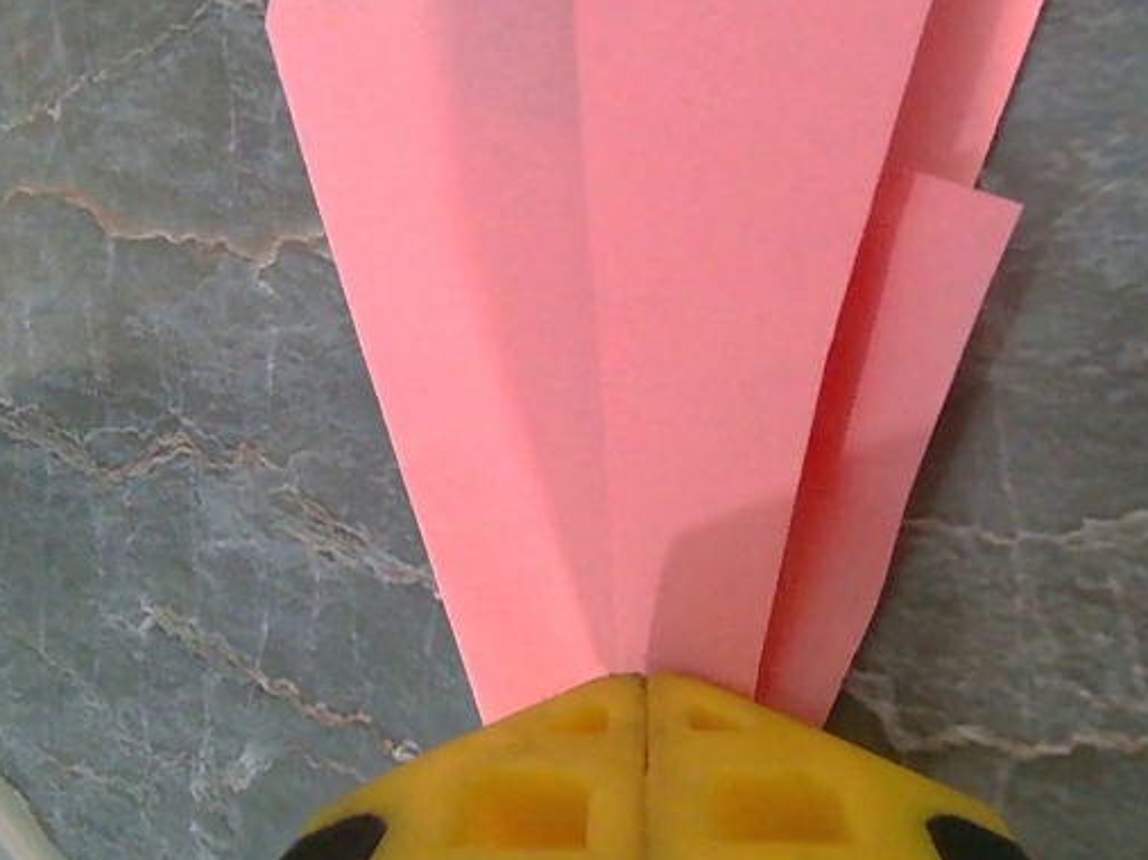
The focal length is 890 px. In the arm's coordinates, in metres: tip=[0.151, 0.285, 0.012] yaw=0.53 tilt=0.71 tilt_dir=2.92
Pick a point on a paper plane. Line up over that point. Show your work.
Paper plane: at (691, 238)
Going straight down, the gripper lands at: (666, 716)
Error right in the image ≈ 0.006 m
Error up in the image ≈ 0.050 m
Image right, in the arm's axes = (cos(yaw), sin(yaw)) = (cos(0.53), sin(0.53)) = (0.863, 0.506)
Image up, in the arm's axes = (-sin(yaw), cos(yaw)) = (-0.506, 0.863)
Move = error right × image right + error up × image up = 0.006 × (0.863, 0.506) + 0.050 × (-0.506, 0.863) = (-0.020, 0.046) m
New position = tip + move = (0.151, 0.285) + (-0.020, 0.046) = (0.131, 0.331) m
Length of the move = √((-0.020)² + 0.046²) = 0.050 m
Lined up before moving (within 0.02 m)? 0.050 ≥ 0.02, so no
